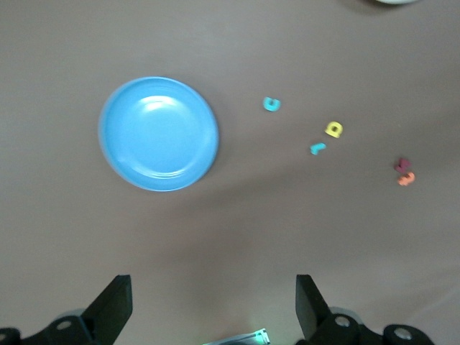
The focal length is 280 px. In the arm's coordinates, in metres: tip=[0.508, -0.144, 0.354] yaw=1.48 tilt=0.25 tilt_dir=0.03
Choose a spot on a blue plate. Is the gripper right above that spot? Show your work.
Blue plate: at (159, 134)
Going straight down, the gripper lands at: (220, 144)
Error right in the image ≈ -0.107 m
Error up in the image ≈ 0.022 m
Image right, in the arm's axes = (cos(yaw), sin(yaw)) = (cos(1.48), sin(1.48)) = (0.091, 0.996)
Image up, in the arm's axes = (-sin(yaw), cos(yaw)) = (-0.996, 0.091)
Move = error right × image right + error up × image up = -0.107 × (0.091, 0.996) + 0.022 × (-0.996, 0.091) = (-0.032, -0.105) m
Goal = tip + move = (0.508, -0.144) + (-0.032, -0.105) = (0.476, -0.249) m
Length of the move = √((-0.032)² + (-0.105)²) = 0.110 m
Lined up (within 0.02 m)? 0.110 ≥ 0.02, so no
